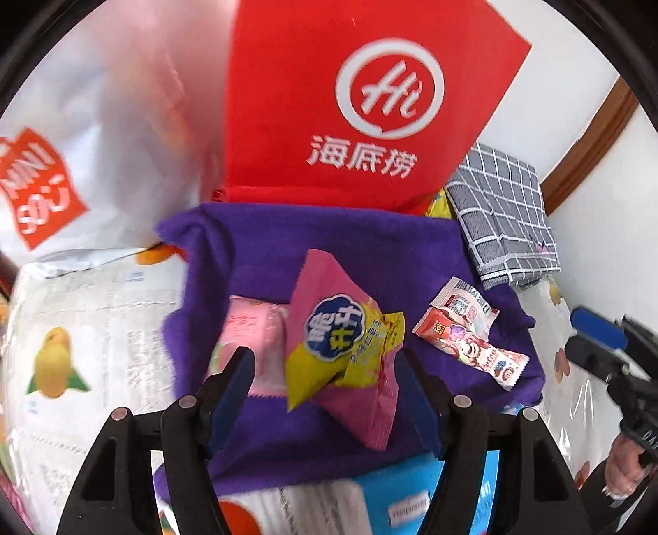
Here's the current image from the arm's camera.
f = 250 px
[request] From where this photo was taken, how far away is the spot at pixel <488, 252>? Report lengths in millimetres.
[reply] 240
[request] Is the distance from the camera to the spot at pixel <182, 271> smaller than the distance from the camera to the spot at pixel <467, 406>? Answer yes or no.
[reply] No.
[request] Relative to the camera, is the spot at pixel <488, 140> farther off than the spot at pixel <244, 220>? Answer yes or no.
[reply] Yes.
[request] How far off is the spot at pixel <123, 286> from whoever took this picture? Report lengths in millimetres.
[reply] 169
[request] Estimate the camera's range to the spot at pixel <262, 290>. Report lengths in millimetres.
[reply] 201
[request] Give me the direct distance from the spot at pixel <262, 290> to the spot at pixel <182, 271>. Report lengths in millimetres.
[reply] 73
[request] Determine the distance from the spot at pixel <467, 406> to the spot at pixel <123, 286>. Report lengths in millimetres.
[reply] 248
[request] How far is the spot at pixel <488, 252> away from the spot at pixel <244, 220>? Report lengths in millimetres.
[reply] 255
